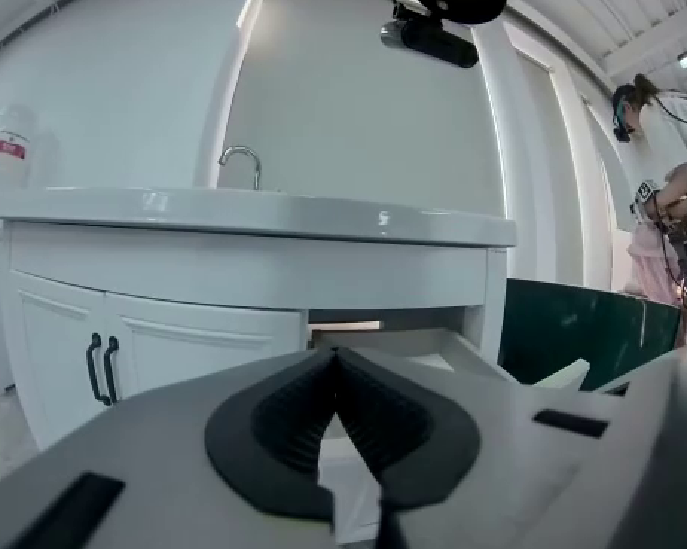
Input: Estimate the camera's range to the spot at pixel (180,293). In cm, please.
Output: 24.9 cm
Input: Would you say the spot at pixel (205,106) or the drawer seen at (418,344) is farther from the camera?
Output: The spot at pixel (205,106)
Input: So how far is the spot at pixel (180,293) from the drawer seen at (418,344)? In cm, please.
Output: 38.5 cm
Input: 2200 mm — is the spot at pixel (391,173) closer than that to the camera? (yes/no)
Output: Yes
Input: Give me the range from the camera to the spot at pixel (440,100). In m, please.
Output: 0.960 m
